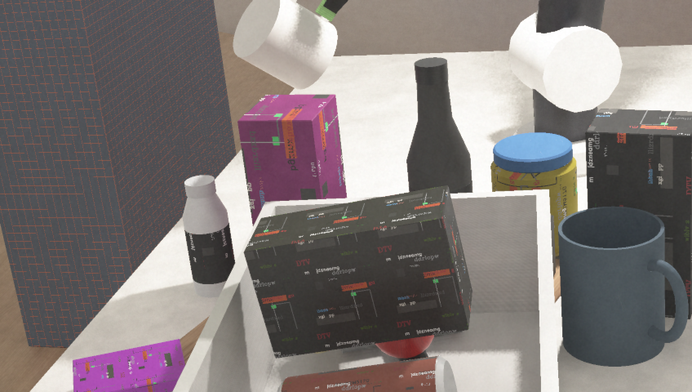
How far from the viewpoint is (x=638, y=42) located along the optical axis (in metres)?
3.790

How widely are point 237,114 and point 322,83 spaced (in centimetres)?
252.4

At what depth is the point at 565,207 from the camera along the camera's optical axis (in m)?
1.205

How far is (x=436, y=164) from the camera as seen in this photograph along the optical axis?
1104 mm

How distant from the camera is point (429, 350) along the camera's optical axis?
1.073 metres

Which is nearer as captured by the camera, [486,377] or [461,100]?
[486,377]

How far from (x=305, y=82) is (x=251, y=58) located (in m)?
0.068

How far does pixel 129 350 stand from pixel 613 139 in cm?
46.6

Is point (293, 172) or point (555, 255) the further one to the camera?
point (555, 255)

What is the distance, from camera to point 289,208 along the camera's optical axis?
1111 millimetres

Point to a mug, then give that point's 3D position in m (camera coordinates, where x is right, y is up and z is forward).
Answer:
[616, 287], at (0.223, -0.075, 0.997)

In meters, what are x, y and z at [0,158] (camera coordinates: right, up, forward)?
(-0.768, 0.084, 2.689)

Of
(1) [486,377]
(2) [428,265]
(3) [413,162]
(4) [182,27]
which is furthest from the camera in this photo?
(4) [182,27]

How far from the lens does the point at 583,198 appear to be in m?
1.358

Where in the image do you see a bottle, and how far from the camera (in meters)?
(207, 236), 1.201 meters

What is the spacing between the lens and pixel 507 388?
3.290ft

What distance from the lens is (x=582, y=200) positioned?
53.31 inches

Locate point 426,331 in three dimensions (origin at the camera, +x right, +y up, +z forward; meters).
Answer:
(0.061, -0.103, 0.924)

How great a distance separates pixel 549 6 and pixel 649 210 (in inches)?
15.61
